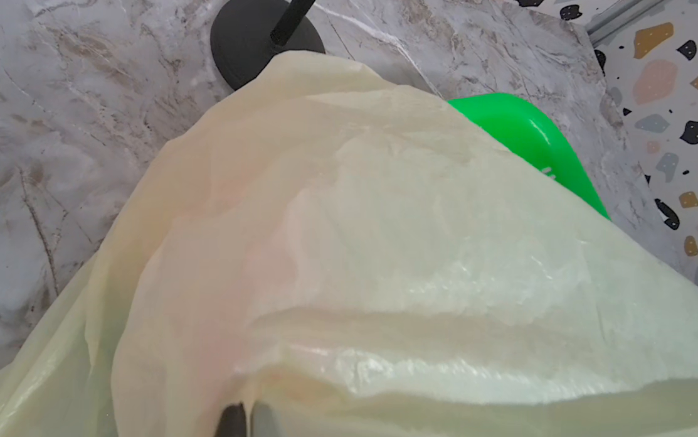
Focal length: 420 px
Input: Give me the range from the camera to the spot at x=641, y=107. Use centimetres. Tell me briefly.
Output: About 78.4 cm from the camera.
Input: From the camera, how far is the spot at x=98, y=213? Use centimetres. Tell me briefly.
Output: Somewhere near 26.2 cm.
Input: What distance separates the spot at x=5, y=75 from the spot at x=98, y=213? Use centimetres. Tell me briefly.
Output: Roughly 11.6 cm in a straight line.
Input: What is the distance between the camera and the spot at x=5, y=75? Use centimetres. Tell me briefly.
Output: The camera is 24.7 cm from the spot at x=5, y=75.
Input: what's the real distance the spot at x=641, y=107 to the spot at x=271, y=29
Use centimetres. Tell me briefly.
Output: I'd say 66.2 cm.
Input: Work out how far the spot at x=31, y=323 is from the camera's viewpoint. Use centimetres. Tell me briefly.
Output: The camera is 22.4 cm from the spot at x=31, y=323.
